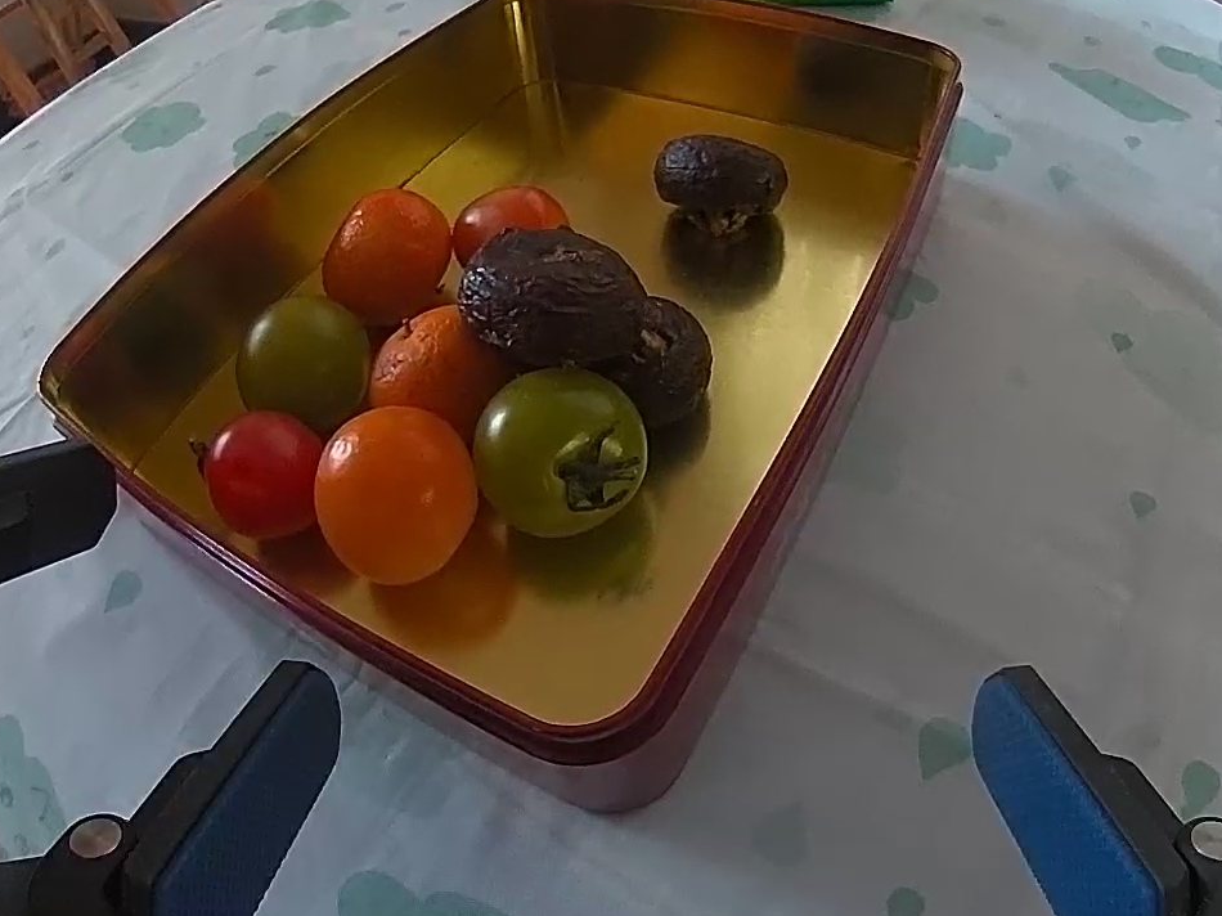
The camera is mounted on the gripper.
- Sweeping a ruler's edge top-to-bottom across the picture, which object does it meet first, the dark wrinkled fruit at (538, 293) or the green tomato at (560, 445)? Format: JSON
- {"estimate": "the dark wrinkled fruit"}
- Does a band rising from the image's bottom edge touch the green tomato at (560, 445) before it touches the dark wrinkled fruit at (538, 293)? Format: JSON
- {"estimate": "yes"}
